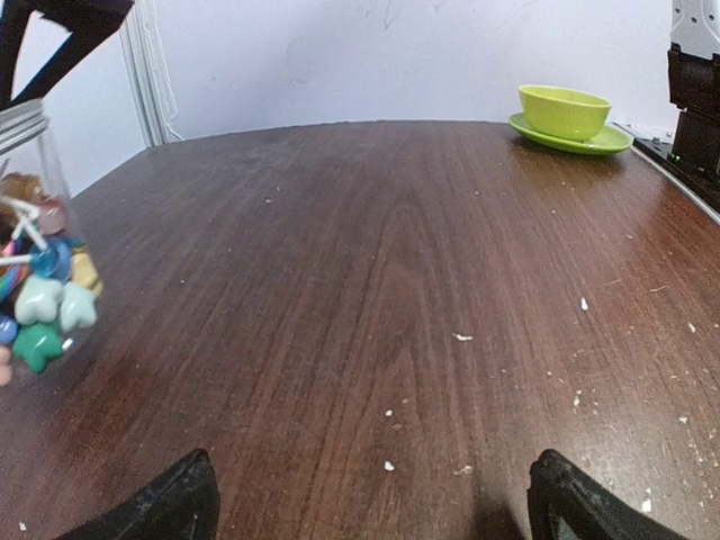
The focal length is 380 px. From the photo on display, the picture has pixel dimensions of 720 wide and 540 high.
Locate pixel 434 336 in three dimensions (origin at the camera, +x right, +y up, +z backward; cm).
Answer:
(2.8, -2.4, -16.1)

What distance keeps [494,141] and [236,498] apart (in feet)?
1.324

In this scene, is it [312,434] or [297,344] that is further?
[297,344]

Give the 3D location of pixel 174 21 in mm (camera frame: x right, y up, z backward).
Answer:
(-313, 417, -455)

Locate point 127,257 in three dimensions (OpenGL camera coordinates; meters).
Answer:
(-0.178, 0.018, -0.240)

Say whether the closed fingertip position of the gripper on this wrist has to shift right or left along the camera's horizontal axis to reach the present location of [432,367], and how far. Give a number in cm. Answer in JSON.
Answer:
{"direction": "right", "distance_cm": 2.4}

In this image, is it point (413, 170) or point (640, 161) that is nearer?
point (413, 170)

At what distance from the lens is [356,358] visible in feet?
0.509

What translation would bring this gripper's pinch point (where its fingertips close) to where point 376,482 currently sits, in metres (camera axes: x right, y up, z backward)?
(0.001, -0.012, -0.018)

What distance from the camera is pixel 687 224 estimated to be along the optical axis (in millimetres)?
230

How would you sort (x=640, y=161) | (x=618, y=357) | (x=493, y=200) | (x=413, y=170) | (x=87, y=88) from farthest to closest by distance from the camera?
(x=87, y=88) > (x=640, y=161) > (x=413, y=170) > (x=493, y=200) > (x=618, y=357)

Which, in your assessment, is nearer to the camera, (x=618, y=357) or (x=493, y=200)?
(x=618, y=357)

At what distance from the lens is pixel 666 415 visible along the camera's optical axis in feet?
0.370

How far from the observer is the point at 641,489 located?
93mm

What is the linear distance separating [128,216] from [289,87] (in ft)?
1.112

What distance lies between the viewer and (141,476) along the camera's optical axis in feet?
0.362

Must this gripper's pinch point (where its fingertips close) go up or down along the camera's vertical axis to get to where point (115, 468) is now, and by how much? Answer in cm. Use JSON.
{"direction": "down", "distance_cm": 2.0}

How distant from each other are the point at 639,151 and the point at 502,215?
0.992 ft

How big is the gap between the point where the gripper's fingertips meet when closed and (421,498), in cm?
2.4

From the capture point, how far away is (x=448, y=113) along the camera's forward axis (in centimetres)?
51.7

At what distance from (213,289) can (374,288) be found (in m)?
0.090

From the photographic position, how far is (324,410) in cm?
13.5

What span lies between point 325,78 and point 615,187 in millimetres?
424

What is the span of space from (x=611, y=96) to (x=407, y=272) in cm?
52.6

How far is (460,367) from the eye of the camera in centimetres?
14.7

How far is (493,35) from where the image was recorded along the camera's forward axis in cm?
44.0

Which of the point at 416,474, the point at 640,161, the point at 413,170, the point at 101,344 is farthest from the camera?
the point at 640,161
